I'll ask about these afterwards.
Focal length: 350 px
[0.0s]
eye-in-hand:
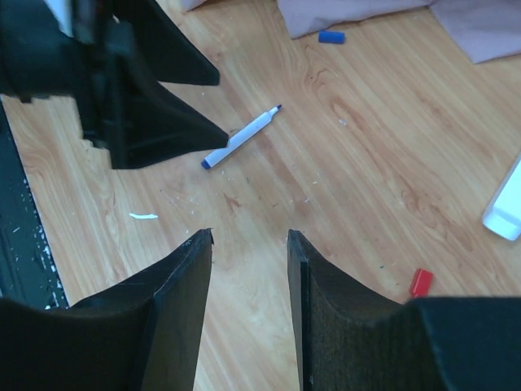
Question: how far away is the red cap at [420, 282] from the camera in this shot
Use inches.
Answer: 12.4

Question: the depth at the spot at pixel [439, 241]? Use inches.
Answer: 13.1

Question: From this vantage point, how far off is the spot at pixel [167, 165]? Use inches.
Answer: 15.7

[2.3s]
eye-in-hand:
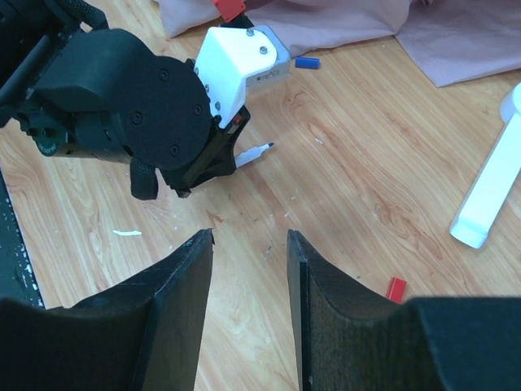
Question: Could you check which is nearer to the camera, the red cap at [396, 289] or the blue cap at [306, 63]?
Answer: red cap

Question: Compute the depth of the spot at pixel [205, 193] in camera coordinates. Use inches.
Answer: 15.7

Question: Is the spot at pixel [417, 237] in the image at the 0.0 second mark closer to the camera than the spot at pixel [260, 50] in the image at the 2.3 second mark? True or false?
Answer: false

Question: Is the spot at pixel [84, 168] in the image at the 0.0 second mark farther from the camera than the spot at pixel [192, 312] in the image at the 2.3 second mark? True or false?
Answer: true

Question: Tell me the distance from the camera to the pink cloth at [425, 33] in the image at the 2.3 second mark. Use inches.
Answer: 17.4

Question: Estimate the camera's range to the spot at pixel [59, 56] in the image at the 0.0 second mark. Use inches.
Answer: 7.6

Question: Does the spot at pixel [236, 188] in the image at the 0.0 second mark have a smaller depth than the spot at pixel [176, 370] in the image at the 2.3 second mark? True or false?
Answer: false

